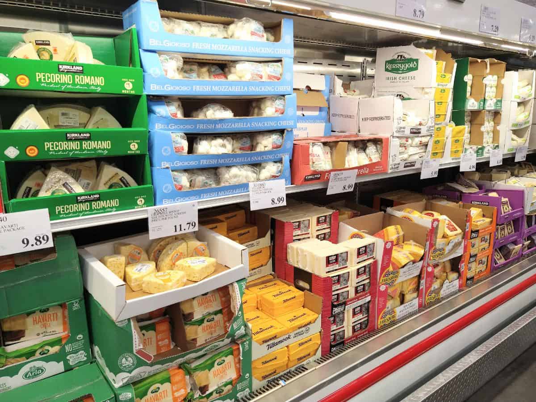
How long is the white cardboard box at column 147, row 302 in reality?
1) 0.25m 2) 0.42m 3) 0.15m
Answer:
2
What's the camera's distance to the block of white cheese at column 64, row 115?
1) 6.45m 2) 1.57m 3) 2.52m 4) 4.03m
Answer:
2
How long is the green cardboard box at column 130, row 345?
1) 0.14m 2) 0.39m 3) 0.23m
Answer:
2
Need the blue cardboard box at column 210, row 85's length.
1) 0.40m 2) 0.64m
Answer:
1
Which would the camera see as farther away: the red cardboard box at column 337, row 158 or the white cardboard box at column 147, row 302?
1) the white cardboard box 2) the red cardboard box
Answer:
2
